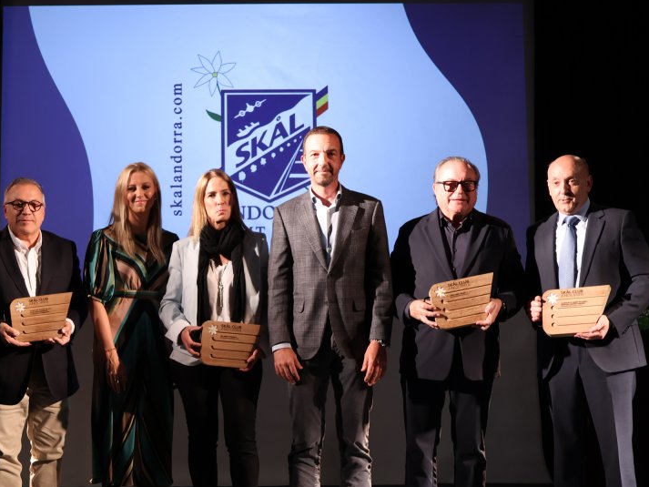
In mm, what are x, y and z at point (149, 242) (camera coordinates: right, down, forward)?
(-743, -4, 4180)

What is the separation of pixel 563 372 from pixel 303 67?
9.26 feet

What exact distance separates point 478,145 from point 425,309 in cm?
251

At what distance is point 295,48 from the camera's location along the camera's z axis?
622cm

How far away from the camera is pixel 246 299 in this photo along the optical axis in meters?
4.00

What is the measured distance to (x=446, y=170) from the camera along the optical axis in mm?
4096

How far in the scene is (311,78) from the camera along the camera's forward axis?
20.3 ft

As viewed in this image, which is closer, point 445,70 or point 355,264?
point 355,264

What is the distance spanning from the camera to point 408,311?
4.09 metres

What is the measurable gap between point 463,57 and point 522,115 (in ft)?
1.71

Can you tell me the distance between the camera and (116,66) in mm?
6121

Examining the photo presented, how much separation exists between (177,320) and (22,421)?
0.79 meters

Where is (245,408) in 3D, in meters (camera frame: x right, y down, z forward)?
(-0.32, 0.66, 3.96)

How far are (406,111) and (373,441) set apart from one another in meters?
2.06

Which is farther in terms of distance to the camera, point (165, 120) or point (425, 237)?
point (165, 120)

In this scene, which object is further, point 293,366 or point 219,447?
point 219,447

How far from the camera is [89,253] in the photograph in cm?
414

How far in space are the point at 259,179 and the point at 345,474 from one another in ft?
8.22

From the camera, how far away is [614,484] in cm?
408

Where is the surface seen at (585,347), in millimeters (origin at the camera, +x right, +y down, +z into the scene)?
(1057, 421, 4116)

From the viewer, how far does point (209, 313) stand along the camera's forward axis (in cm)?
398
